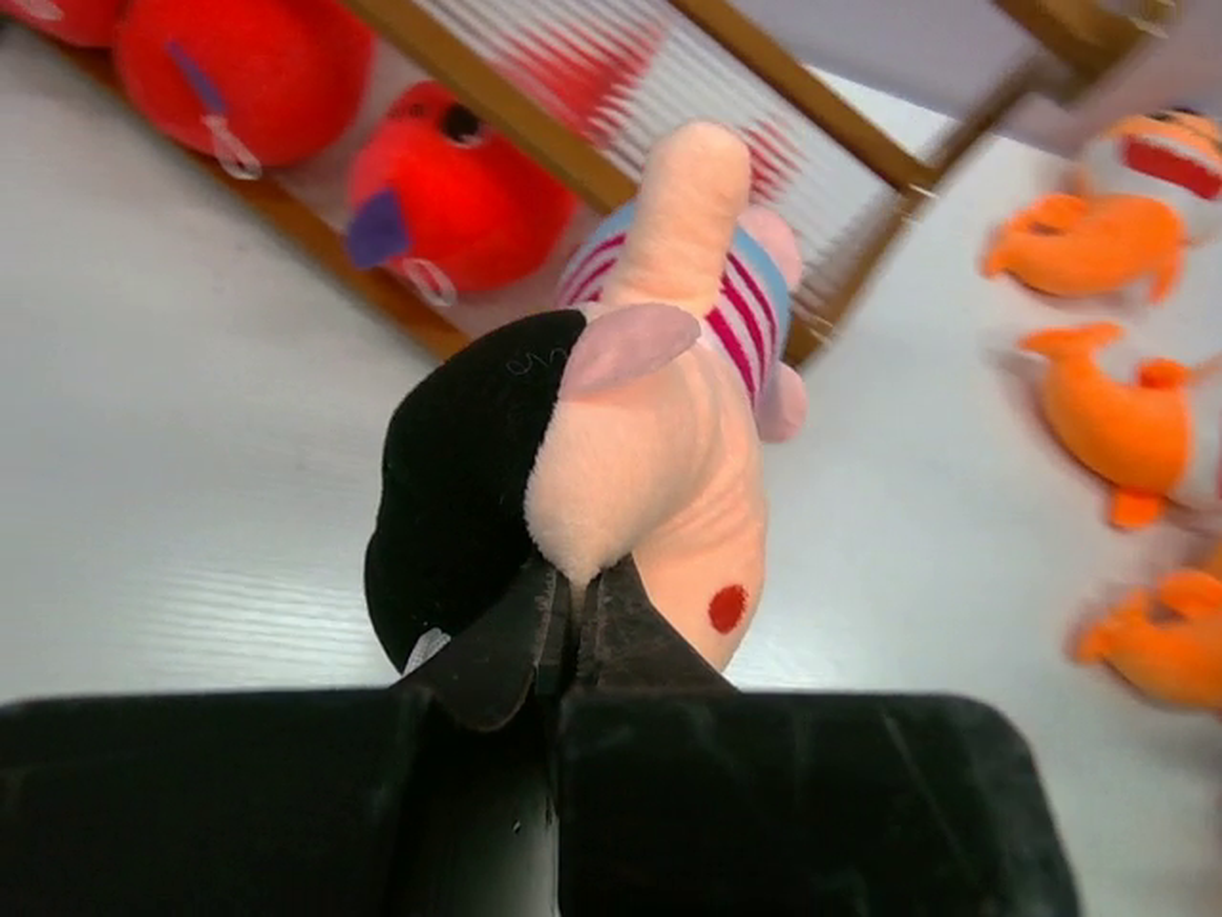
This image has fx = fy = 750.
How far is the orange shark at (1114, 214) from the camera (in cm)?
60.2
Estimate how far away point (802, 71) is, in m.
0.36
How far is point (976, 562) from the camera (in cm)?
49.9
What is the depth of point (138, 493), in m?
0.36
